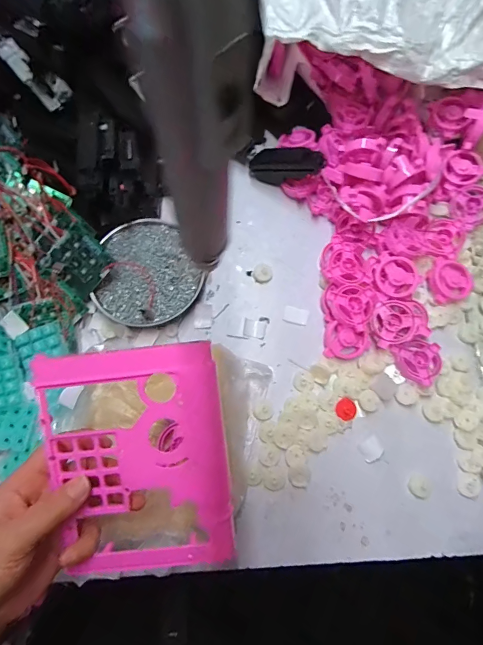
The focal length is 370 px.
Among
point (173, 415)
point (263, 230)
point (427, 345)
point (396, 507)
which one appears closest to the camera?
point (173, 415)

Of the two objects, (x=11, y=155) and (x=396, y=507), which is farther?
(x=11, y=155)

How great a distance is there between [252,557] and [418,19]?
589 millimetres

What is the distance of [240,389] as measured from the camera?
415 millimetres

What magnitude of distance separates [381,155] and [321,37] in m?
0.146

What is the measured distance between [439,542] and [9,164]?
63.6 centimetres

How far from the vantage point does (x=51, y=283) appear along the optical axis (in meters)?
0.430

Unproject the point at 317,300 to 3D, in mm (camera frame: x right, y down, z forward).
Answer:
(94, -27, 452)

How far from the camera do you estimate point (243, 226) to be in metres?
0.485

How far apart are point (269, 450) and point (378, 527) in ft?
0.431

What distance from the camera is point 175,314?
0.440 meters

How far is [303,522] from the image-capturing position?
0.379 metres

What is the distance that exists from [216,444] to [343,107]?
46.5 cm

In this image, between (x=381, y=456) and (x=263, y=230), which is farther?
(x=263, y=230)

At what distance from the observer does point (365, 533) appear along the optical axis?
1.229 ft

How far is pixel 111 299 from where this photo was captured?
17.37 inches

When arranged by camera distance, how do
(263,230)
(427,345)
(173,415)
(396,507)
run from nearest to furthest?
(173,415) < (396,507) < (427,345) < (263,230)

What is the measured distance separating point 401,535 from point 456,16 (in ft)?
1.808

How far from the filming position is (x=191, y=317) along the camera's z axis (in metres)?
0.449

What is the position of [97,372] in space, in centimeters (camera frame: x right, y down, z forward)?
(-10.0, 3.5, 25.7)

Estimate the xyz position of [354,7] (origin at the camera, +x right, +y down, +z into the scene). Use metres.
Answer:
(0.119, -0.331, 0.388)

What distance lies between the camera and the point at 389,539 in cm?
37.2

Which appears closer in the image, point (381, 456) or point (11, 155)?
point (381, 456)
